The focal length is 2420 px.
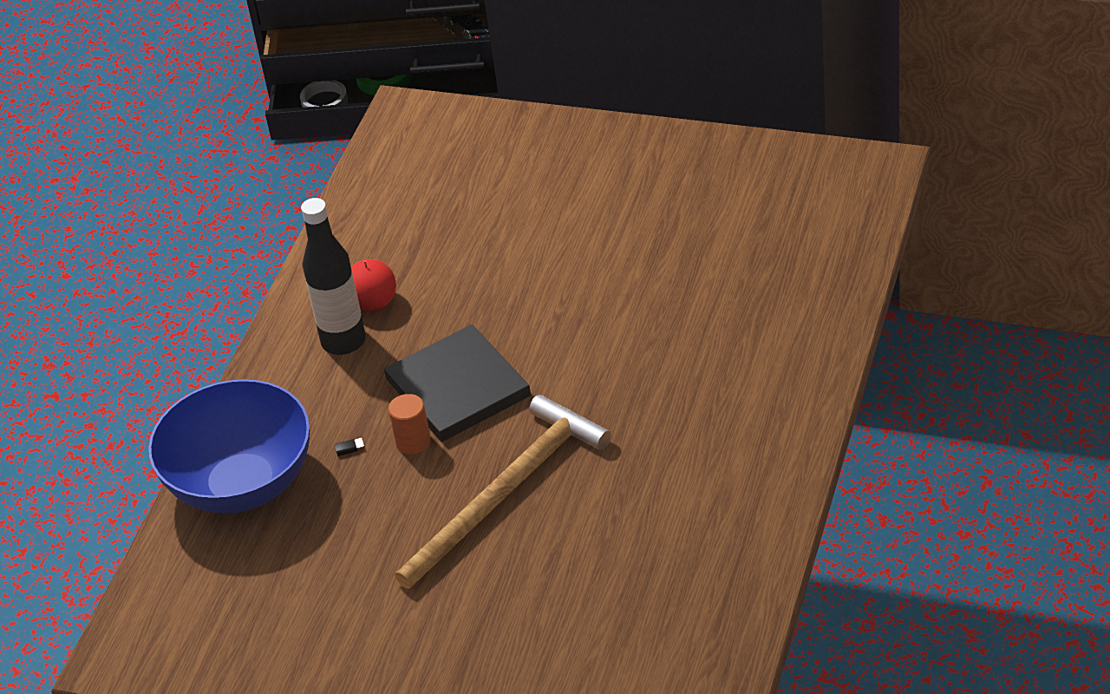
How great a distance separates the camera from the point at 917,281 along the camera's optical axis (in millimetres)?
4241

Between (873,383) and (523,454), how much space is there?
1362 millimetres

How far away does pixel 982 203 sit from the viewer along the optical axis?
4073 mm

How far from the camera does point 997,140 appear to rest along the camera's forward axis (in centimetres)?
397.0

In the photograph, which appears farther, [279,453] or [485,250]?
[485,250]

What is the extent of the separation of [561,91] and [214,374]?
3.163ft

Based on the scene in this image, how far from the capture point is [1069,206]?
158.36 inches

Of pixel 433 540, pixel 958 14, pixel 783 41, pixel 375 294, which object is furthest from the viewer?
pixel 958 14

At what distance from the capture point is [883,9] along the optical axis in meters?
4.04

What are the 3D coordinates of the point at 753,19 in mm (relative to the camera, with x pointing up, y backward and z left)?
(483, -3571, -292)

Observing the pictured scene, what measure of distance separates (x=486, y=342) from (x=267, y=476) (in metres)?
0.33

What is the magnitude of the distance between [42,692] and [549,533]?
51.92 inches

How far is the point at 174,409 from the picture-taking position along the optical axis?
118.25 inches

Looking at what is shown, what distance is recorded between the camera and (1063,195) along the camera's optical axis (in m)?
4.01

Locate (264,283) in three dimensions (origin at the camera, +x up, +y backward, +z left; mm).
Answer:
(119, -4526, 543)

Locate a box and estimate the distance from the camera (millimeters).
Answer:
(459, 382), 3063 millimeters

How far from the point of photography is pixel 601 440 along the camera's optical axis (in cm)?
296.8

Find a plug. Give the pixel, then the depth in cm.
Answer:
(349, 447), 301.5 cm

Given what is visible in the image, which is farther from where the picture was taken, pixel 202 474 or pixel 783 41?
pixel 783 41
